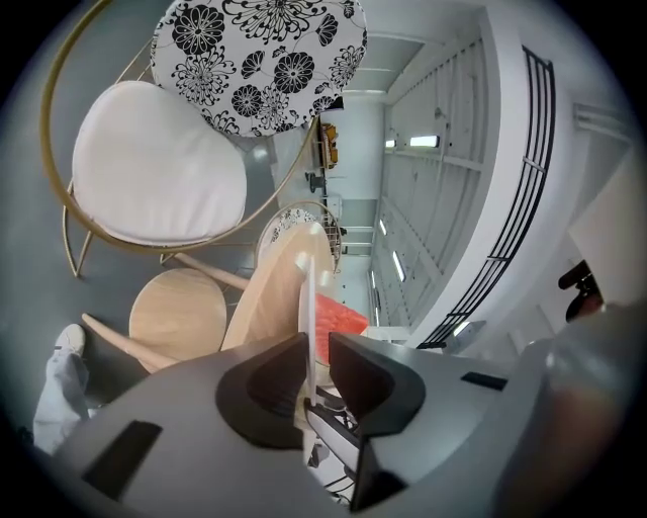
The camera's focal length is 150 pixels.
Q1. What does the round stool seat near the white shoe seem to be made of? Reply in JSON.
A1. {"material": "wood"}

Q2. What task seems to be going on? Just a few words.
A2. Gripping a thin, pale object

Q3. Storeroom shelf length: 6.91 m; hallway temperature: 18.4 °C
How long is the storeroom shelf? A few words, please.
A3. 6.91 m long

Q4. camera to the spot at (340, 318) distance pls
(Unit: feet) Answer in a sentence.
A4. The spot at (340, 318) appears at a camera distance of 0.5 feet.

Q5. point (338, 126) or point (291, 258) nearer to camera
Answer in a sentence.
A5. Weighing point (338, 126) against point (291, 258) for camera distance, the nearer is point (291, 258).

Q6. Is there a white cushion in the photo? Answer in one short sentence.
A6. Yes, there is a white cushion at the upper left.

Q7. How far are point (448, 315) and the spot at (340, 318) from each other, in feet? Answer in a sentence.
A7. From point (448, 315) to the spot at (340, 318) it is 12.0 feet.

